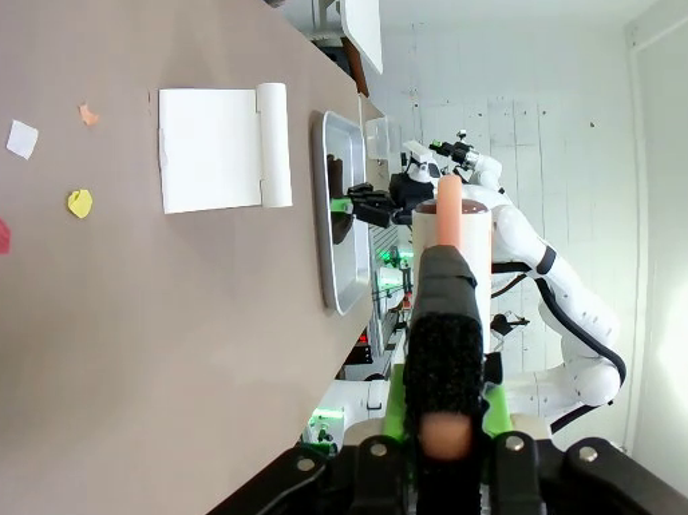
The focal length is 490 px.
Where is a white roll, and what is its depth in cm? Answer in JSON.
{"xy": [276, 185], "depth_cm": 39.9}
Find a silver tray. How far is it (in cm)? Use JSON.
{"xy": [335, 270], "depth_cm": 87.5}
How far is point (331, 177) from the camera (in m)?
0.832
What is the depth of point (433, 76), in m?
3.903
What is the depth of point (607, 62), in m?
3.597
